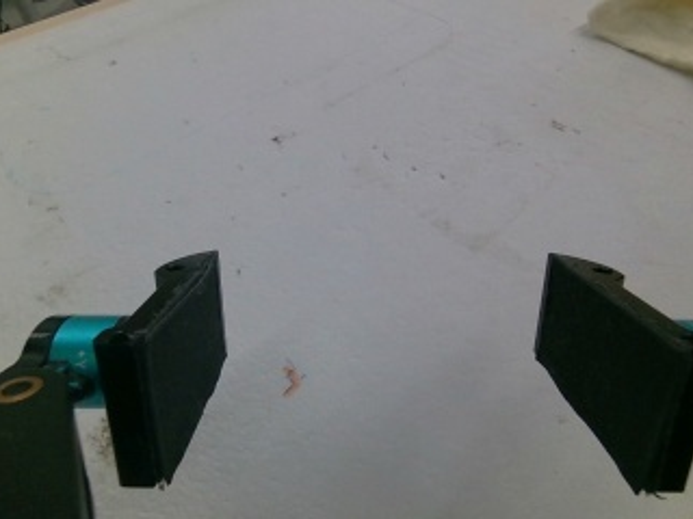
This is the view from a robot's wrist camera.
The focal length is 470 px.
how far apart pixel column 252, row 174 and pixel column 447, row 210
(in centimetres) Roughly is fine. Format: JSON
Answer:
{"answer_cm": 10}
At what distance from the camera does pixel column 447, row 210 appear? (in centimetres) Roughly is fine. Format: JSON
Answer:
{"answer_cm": 21}
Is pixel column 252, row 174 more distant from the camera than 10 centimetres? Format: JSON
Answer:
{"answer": true}
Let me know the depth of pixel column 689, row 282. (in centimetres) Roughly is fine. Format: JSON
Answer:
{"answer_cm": 18}
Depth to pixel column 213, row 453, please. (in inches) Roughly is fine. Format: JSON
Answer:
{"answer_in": 6}
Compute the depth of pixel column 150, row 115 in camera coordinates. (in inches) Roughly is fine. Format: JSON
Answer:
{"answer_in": 11}
